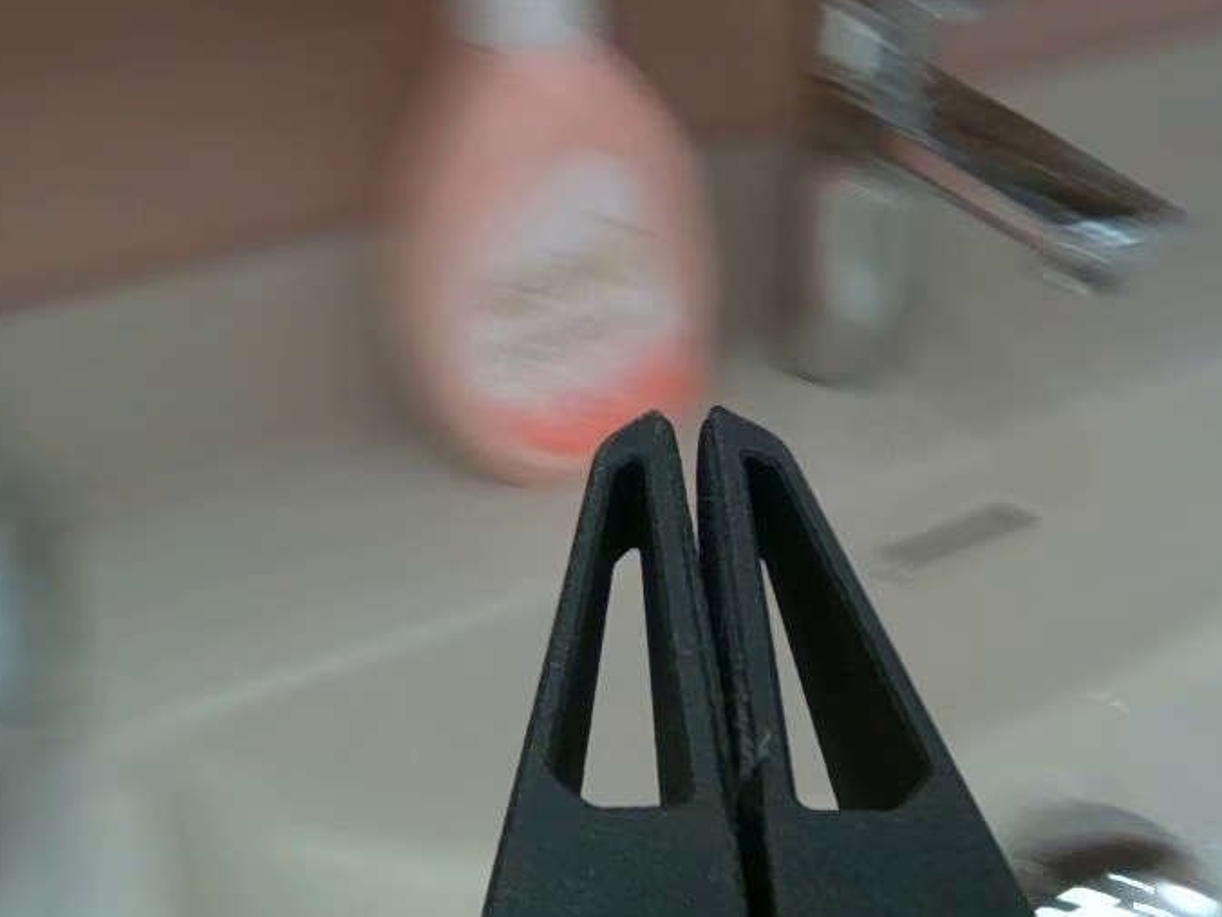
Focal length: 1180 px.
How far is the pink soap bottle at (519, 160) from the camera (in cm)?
39.5
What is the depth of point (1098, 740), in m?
0.466
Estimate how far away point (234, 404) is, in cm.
44.0
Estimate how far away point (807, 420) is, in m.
0.451
